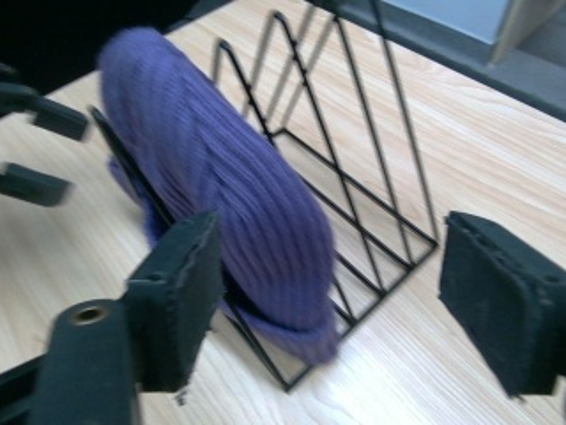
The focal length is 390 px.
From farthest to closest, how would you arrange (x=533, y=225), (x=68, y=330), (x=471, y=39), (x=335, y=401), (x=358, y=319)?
(x=471, y=39), (x=533, y=225), (x=358, y=319), (x=335, y=401), (x=68, y=330)

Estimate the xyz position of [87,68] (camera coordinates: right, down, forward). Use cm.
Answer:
(-71.3, -52.7, 142.6)

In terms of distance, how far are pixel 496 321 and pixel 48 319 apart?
12.57 inches

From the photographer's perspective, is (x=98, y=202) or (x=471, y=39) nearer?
(x=98, y=202)

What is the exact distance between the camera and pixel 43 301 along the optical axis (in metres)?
0.307

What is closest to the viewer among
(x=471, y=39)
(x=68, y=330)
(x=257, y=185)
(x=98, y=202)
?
(x=68, y=330)

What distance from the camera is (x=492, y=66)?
1.305 meters

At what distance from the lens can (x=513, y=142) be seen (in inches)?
13.91

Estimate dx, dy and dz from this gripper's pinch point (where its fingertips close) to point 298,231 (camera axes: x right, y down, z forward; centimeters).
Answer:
(-0.7, 0.2, 5.7)

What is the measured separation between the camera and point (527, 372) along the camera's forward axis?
0.068 m

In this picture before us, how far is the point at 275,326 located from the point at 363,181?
6.89 inches

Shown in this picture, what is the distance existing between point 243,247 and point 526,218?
25.6 centimetres

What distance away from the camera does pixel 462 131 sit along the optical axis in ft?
1.205

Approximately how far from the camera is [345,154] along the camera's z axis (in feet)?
1.194

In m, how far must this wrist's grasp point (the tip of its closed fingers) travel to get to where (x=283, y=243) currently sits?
0.061

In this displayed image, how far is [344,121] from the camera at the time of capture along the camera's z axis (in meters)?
0.391

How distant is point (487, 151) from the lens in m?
0.351

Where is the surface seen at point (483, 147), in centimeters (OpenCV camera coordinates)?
(18.9, -6.1, 35.3)

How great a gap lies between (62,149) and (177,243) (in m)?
0.394

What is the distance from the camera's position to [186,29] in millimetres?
522

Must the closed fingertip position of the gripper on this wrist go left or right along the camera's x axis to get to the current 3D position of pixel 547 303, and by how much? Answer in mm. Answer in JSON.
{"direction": "right", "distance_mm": 32}

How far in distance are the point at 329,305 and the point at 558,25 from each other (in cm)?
174.5

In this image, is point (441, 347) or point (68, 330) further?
point (441, 347)

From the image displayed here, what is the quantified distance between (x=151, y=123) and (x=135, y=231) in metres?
0.191

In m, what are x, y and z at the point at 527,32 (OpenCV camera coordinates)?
(0.895, -0.656, 1.357)

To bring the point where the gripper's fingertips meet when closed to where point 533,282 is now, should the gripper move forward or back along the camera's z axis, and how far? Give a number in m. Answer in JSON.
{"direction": "back", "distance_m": 0.046}

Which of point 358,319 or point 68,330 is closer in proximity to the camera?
point 68,330
